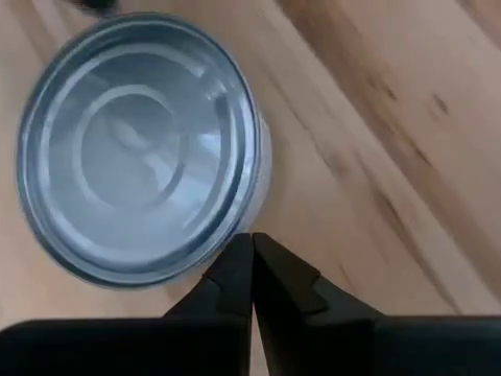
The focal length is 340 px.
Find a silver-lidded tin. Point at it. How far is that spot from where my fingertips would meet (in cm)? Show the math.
Where the fingertips would meet: at (256, 246), depth ≈ 10.9 cm
Silver-lidded tin: at (145, 160), depth ≈ 11.4 cm
Forward = object depth − fingertip depth = 11.4 − 10.9 = 0.5 cm
Right of the fingertips ≈ -3.6 cm
Down from the fingertips ≈ -2.8 cm
Straight-line distance = √(forward² + right² + down²) = √(0.5² + (-3.6)² + (-2.8)²) = 4.6 cm
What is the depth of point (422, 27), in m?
0.11
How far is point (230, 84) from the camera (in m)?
0.10
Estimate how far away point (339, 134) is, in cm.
11.9
